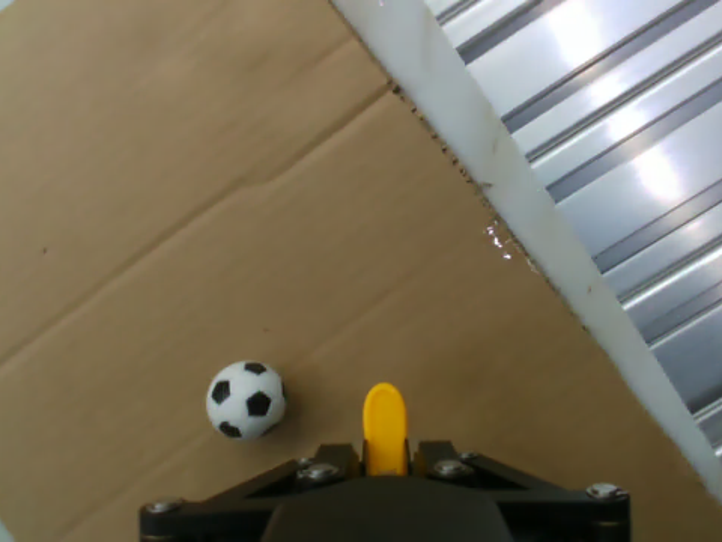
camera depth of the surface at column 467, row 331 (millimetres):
317
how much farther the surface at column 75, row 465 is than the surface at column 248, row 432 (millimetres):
45
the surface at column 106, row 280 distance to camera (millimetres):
339
